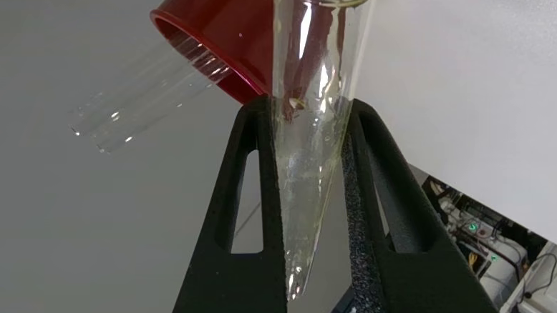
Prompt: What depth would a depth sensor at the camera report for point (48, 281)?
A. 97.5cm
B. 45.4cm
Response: B

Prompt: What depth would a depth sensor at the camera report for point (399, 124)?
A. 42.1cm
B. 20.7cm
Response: A

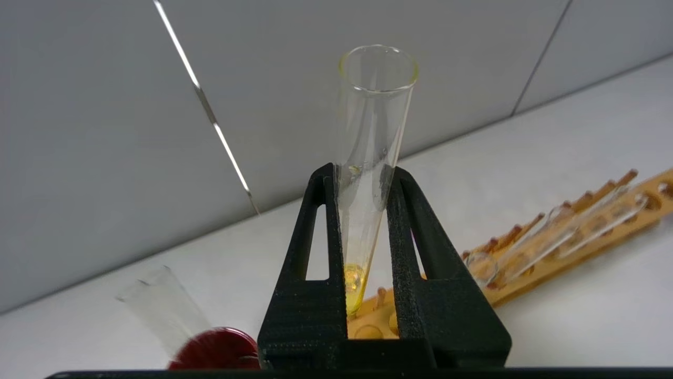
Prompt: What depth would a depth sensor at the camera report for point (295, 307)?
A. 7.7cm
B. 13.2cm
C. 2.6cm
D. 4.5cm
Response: A

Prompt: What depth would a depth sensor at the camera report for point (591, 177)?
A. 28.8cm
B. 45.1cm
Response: B

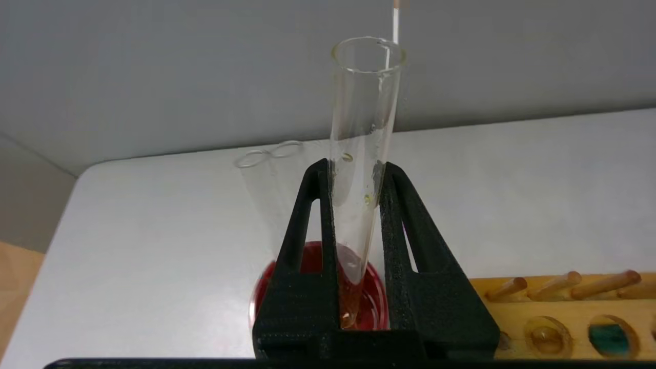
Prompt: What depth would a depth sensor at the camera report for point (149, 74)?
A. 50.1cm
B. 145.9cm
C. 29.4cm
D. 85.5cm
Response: C

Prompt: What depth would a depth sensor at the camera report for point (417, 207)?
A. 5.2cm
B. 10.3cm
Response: B

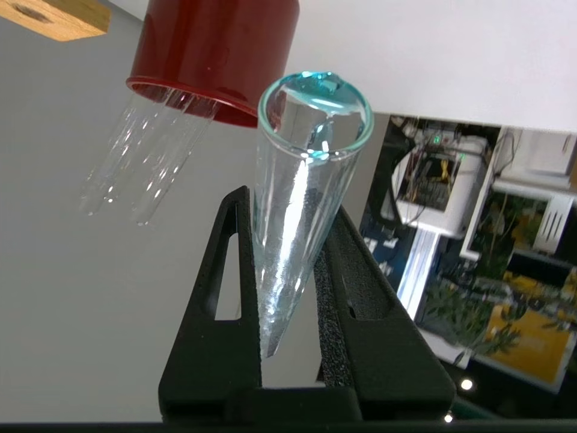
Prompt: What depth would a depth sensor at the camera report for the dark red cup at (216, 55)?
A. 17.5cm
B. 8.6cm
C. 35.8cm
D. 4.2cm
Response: A

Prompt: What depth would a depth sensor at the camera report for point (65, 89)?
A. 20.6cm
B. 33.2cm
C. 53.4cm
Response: B

